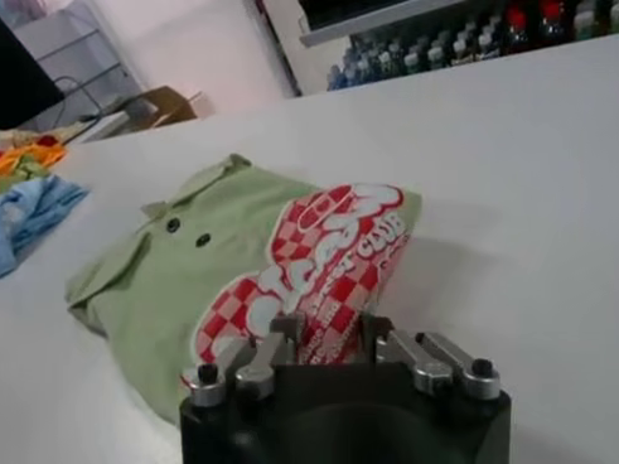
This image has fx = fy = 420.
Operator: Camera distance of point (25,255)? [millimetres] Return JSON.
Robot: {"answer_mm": 613}
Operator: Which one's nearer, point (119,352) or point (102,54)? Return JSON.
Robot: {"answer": "point (119,352)"}
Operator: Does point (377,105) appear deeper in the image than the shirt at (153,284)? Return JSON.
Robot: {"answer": true}
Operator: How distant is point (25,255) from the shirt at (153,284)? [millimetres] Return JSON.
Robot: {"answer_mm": 387}
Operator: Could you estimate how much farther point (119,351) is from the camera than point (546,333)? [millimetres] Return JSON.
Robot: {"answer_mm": 119}
